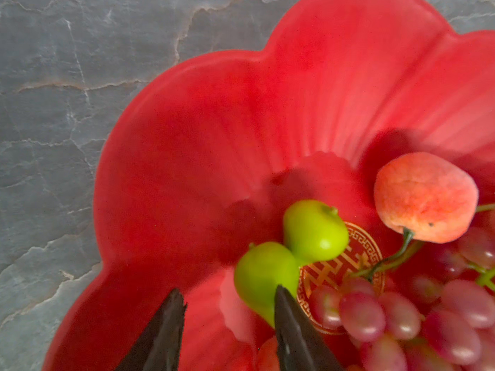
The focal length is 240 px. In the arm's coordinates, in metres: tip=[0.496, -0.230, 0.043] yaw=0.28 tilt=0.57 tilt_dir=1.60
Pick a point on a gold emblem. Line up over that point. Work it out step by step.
Gold emblem: pixel (344, 266)
Going straight down, the gripper lands at: (219, 272)
Gap right in the picture ≈ 0.074 m
Gap up in the picture ≈ -0.003 m
Picture right, in the arm's axes = (cos(yaw), sin(yaw)) = (cos(0.28), sin(0.28)) = (0.961, 0.276)
Picture up, in the arm's axes = (-sin(yaw), cos(yaw)) = (-0.276, 0.961)
Move = gap right * picture right + gap up * picture up = 0.074 * (0.961, 0.276) + (-0.003) * (-0.276, 0.961) = (0.072, 0.018) m
New position = tip + move = (0.496, -0.230) + (0.072, 0.018) = (0.568, -0.212) m
Length of the move = sqrt(0.072^2 + 0.018^2) = 0.074 m
Lined up before the move (within 0.02 m)? 0.074 >= 0.02, so no
